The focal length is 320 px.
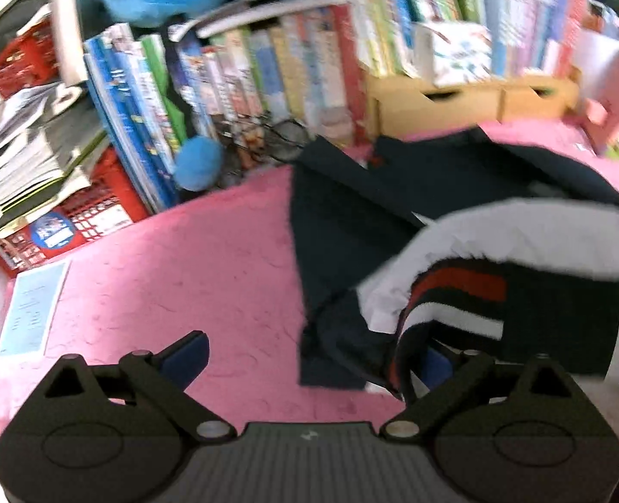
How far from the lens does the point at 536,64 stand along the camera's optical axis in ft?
1.25

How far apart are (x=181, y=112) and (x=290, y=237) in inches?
8.70

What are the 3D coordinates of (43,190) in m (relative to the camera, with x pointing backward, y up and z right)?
(-0.280, 0.074, -0.319)

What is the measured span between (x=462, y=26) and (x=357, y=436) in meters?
0.50

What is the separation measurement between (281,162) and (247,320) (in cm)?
25.3

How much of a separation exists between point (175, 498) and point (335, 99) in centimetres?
45.4

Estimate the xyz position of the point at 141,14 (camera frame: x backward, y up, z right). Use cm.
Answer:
(-25.8, 27.8, -19.6)

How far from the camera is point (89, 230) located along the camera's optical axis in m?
0.40

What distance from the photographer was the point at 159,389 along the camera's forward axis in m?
0.07

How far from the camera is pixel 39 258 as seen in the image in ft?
1.30

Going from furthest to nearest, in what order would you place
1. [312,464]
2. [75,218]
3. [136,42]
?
1. [75,218]
2. [136,42]
3. [312,464]

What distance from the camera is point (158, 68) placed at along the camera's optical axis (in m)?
0.31

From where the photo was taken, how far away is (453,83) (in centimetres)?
39.2

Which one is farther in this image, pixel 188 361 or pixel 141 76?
pixel 141 76

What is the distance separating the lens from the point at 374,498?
0.04 metres

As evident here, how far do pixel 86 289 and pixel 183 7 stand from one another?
0.38m

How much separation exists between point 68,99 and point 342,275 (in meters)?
0.39

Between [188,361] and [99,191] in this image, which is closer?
[188,361]

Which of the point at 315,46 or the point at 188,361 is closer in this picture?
the point at 188,361

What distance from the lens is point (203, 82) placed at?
356mm

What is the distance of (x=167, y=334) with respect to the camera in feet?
0.94

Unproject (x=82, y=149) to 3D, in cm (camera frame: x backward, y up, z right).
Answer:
(-30.6, 12.6, -27.7)

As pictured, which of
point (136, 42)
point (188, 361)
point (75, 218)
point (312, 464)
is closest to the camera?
point (312, 464)
